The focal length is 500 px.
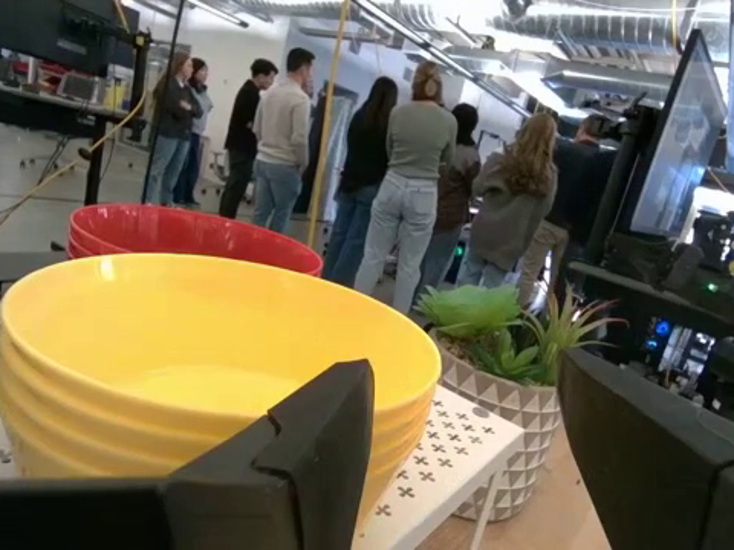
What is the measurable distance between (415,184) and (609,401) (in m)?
2.759

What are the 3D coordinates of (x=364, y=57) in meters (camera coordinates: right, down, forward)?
(-0.010, -2.057, 4.705)

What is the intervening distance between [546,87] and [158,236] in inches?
194.80

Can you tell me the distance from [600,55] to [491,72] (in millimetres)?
992

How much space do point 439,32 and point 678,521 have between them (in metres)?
5.131

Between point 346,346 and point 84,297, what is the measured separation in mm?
88

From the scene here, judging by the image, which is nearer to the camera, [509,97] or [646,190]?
[646,190]

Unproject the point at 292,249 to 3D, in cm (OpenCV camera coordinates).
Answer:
(-4.2, -1.5, 29.5)

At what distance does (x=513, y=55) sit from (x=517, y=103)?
1.415ft

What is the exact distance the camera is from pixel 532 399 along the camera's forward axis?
0.367 metres

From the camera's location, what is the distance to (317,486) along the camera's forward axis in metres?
0.068

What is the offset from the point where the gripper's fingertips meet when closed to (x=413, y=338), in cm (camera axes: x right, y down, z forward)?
(-0.4, 0.2, 6.7)

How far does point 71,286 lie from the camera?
153 millimetres

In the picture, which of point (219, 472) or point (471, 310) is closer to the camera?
point (219, 472)

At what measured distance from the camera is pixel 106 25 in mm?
2409

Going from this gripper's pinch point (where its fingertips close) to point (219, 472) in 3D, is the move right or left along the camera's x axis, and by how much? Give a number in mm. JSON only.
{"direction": "left", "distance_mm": 38}

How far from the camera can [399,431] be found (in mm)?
135

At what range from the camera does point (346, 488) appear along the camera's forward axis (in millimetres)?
82

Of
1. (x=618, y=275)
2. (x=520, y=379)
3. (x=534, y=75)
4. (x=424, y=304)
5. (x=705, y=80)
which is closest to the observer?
(x=520, y=379)

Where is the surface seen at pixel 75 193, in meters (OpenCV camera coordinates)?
(-1.860, -0.525, 3.364)

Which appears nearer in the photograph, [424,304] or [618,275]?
[424,304]

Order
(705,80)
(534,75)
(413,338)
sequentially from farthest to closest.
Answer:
(534,75)
(705,80)
(413,338)

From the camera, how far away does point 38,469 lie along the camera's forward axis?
11.6cm

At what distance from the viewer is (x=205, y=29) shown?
5.051 meters

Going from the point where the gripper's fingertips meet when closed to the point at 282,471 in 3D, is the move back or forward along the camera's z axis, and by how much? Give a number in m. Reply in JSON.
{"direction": "back", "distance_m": 0.048}

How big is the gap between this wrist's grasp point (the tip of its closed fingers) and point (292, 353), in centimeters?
10.5

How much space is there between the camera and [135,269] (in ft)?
0.575
